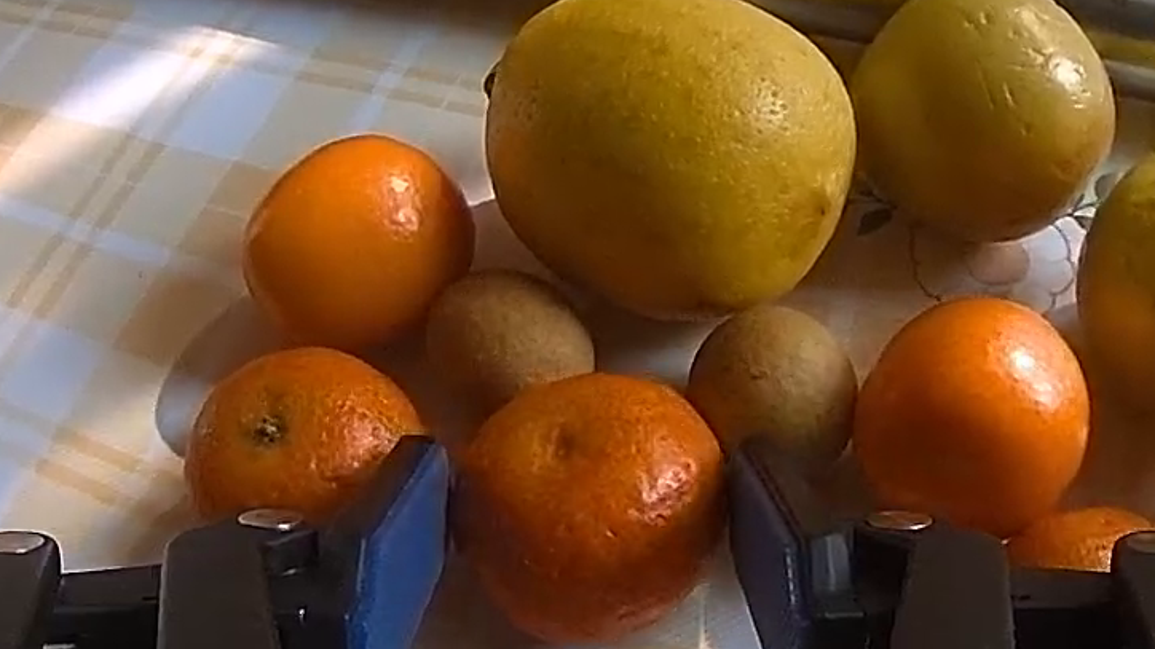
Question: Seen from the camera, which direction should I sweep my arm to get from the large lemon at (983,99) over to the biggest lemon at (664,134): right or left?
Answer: Left

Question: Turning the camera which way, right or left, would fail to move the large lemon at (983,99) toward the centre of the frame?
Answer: Left

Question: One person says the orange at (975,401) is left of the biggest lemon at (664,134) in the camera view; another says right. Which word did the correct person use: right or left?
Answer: Right

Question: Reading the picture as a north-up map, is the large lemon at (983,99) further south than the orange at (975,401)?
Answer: No

